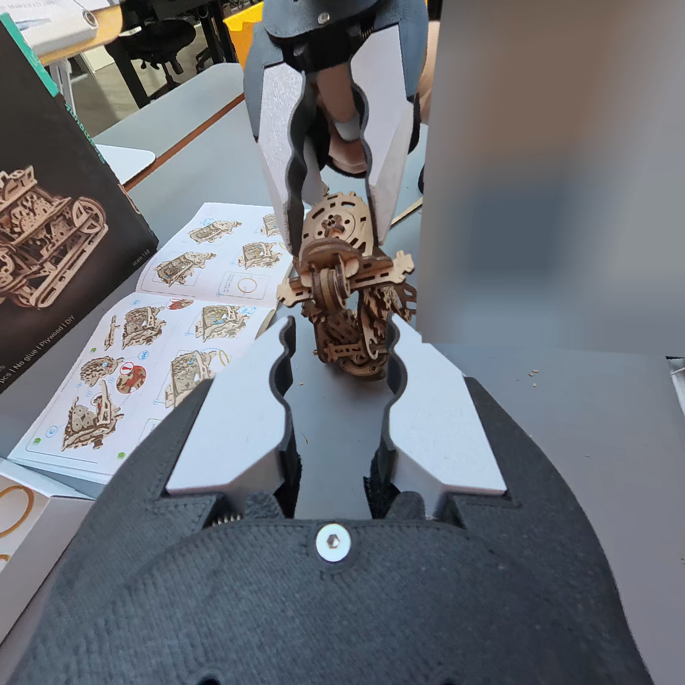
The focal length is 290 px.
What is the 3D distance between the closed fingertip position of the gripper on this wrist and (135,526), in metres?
0.116

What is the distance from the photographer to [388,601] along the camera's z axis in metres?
0.044

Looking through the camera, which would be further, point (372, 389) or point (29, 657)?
point (372, 389)

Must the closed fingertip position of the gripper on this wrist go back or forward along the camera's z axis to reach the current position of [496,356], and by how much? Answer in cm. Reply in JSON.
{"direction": "forward", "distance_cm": 6.9}

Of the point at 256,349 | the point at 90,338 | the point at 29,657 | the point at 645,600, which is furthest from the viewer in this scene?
the point at 90,338

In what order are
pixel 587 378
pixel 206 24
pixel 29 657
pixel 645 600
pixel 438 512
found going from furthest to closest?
pixel 206 24 > pixel 587 378 > pixel 645 600 > pixel 438 512 > pixel 29 657

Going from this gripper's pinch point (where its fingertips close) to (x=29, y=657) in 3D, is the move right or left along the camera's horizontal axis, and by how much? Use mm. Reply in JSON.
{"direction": "left", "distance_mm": 45}

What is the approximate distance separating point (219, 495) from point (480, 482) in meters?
0.057

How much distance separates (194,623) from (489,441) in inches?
2.65

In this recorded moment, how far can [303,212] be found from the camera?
0.158 meters

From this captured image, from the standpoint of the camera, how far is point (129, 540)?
0.178ft

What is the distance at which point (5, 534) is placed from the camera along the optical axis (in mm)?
169

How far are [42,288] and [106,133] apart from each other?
17.01 inches

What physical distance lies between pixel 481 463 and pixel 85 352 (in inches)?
11.37

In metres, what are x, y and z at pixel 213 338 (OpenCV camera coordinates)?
(-0.101, -0.003, 0.225)

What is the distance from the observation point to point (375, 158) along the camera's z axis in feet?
0.444

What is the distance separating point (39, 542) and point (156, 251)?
0.260 meters

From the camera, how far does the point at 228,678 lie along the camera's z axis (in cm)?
3.7

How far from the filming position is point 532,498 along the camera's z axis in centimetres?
6.0

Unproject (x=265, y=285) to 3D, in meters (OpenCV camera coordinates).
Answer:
(-0.070, -0.052, 0.263)

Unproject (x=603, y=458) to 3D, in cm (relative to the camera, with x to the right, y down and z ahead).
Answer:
(16.3, 7.3, 17.9)

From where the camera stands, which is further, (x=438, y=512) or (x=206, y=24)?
(x=206, y=24)

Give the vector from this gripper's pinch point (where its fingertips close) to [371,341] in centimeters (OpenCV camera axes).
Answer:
(1.7, 1.4, 0.8)

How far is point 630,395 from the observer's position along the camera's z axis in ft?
0.657

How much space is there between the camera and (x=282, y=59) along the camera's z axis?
6.13 inches

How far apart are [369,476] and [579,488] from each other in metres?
0.124

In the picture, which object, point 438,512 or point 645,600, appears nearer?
point 438,512
